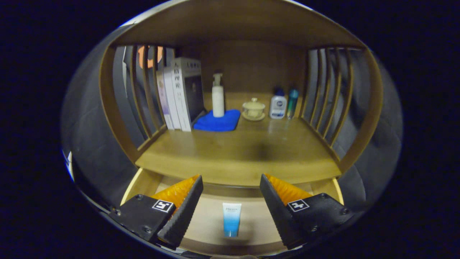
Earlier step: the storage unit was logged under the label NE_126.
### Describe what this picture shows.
A gripper with orange-lined jaws reaches toward a blue and white tube in an open drawer, below a wooden shelf holding books, a blue cloth, a lidded cup and bottles.

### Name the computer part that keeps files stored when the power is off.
The storage drive

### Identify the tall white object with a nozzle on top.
It is a pump bottle.

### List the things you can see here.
Books, pump bottle, blue cloth, lidded cup, small bottles, tube, drawer, gripper jaws

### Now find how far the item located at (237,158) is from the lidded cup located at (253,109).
The distance is about 8.6 inches.

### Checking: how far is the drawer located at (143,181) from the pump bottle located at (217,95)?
Estimated: 16.1 inches.

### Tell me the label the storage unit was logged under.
NE_126

